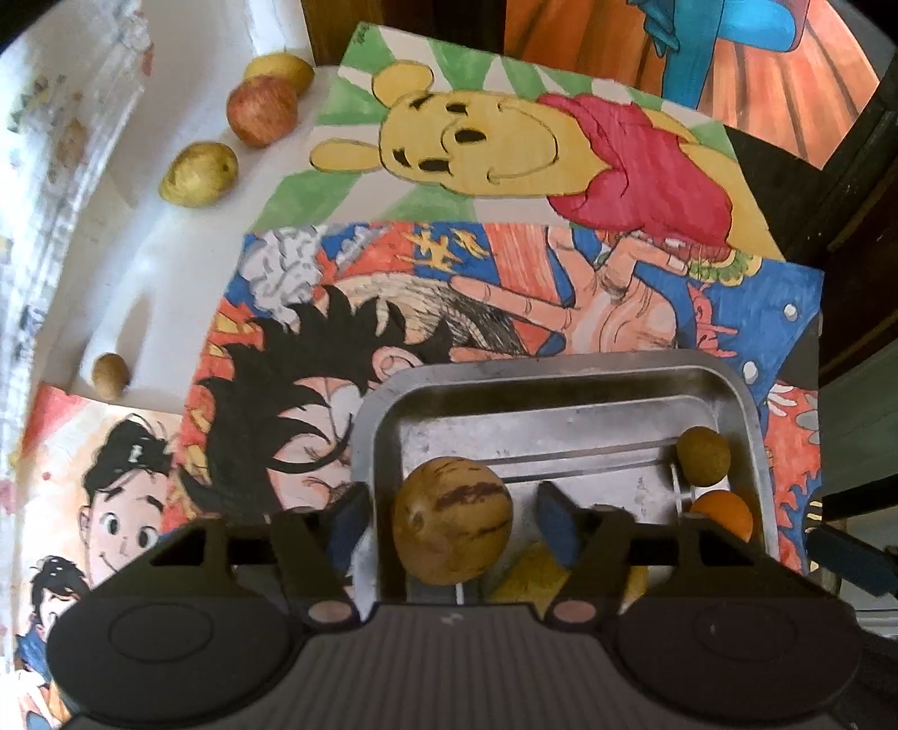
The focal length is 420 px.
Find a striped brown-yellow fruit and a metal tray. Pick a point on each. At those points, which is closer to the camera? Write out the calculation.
Striped brown-yellow fruit: pixel (452, 519), depth ≈ 13.6 cm
Metal tray: pixel (561, 365), depth ≈ 18.8 cm
Depths: 13.6 < 18.8
Closer: striped brown-yellow fruit
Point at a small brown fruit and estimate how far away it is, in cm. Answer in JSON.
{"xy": [110, 374], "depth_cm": 18.6}
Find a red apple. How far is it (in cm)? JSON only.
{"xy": [262, 110], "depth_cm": 24.1}
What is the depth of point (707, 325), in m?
0.193
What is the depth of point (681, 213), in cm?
23.9
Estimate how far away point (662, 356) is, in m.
0.187
